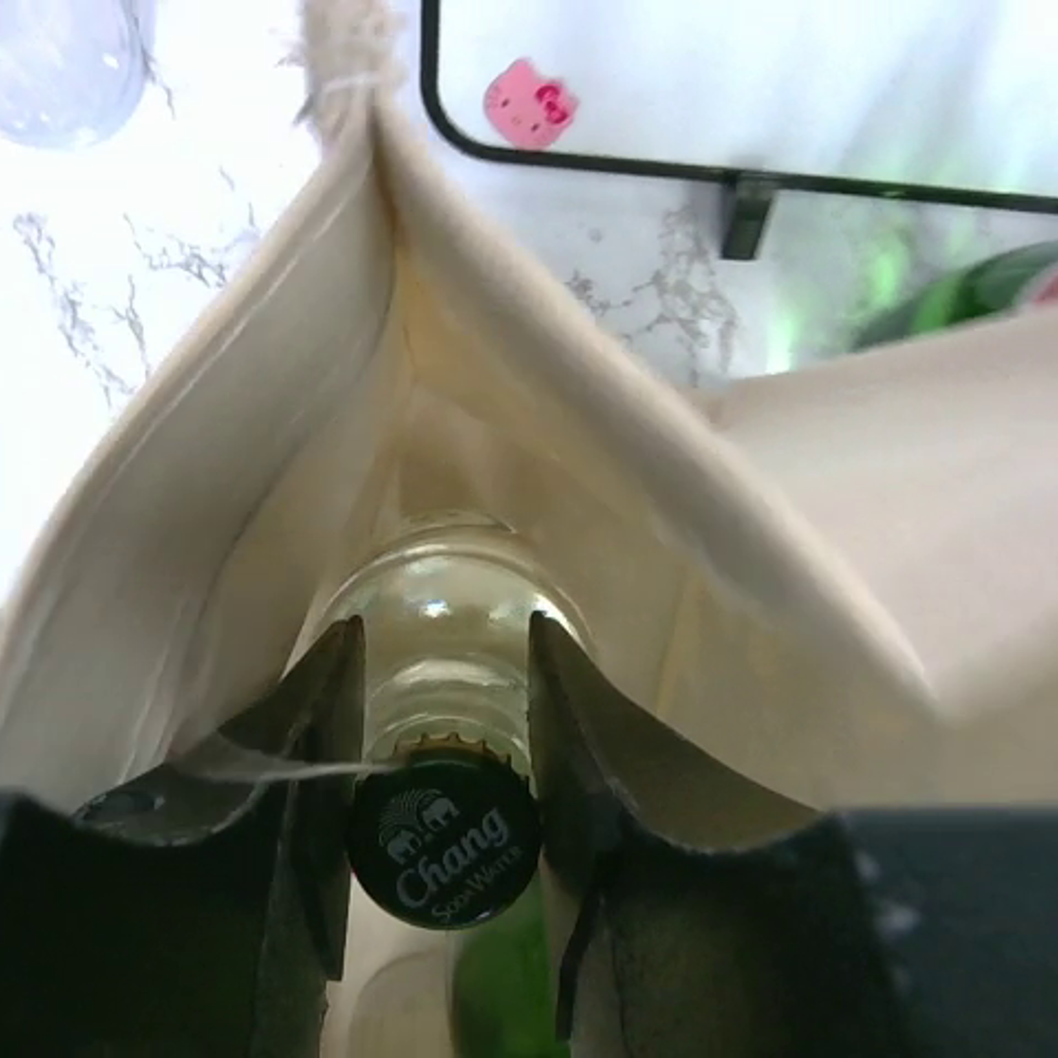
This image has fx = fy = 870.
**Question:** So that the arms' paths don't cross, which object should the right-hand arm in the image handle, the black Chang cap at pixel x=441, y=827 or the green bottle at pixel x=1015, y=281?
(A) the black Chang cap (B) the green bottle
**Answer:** (B)

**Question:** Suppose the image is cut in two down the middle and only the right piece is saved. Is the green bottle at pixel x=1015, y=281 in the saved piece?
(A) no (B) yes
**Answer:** (B)

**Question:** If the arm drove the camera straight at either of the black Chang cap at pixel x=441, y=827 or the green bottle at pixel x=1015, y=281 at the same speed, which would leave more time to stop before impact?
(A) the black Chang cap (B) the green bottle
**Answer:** (B)

